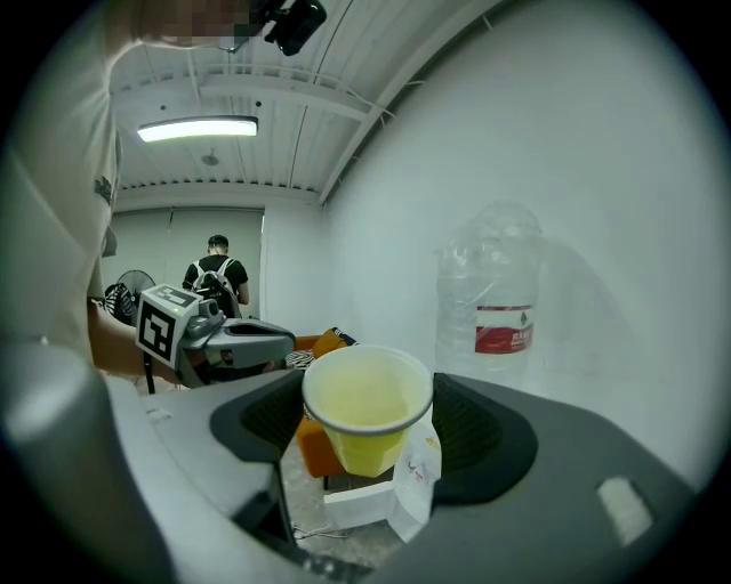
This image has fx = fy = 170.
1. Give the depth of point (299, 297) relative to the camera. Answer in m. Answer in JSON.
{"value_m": 2.739}
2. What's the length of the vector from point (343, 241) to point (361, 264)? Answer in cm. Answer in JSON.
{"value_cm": 65.2}
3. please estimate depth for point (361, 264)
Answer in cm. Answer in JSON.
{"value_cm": 167.7}
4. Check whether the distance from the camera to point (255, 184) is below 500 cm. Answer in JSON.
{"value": true}
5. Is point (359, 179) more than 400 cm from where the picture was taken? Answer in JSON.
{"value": false}
